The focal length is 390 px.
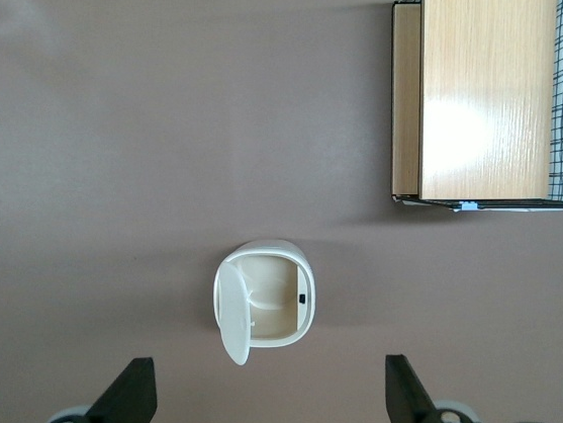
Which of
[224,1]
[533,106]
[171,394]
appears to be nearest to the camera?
[533,106]

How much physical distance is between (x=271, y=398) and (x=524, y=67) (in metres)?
0.615

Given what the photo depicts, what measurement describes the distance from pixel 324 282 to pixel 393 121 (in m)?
0.281

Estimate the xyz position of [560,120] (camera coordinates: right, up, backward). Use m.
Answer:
(0.329, 0.107, -0.443)

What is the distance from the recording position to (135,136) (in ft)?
2.096

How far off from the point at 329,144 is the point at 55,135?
444 millimetres

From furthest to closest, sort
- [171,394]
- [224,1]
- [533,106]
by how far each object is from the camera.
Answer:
[171,394]
[224,1]
[533,106]

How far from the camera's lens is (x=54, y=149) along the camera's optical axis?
2.121ft

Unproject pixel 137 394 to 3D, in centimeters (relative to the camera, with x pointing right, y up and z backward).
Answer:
(-4.6, -5.8, -12.4)

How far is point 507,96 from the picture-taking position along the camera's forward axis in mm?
453

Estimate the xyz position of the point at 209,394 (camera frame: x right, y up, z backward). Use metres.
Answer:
(-0.122, -0.312, -0.663)

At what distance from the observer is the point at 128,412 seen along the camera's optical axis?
0.118 metres

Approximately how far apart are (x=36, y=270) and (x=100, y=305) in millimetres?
120

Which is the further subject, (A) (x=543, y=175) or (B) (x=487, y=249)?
(B) (x=487, y=249)

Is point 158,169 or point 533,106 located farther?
point 158,169

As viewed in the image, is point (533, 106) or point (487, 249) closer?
point (533, 106)

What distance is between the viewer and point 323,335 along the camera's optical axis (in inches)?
25.46

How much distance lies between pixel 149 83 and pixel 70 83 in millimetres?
127

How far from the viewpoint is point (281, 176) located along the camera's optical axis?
632mm

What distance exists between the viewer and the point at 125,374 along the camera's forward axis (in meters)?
0.125

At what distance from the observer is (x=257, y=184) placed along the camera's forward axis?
635 mm

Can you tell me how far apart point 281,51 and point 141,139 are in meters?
0.265

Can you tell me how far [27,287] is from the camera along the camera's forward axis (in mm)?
664
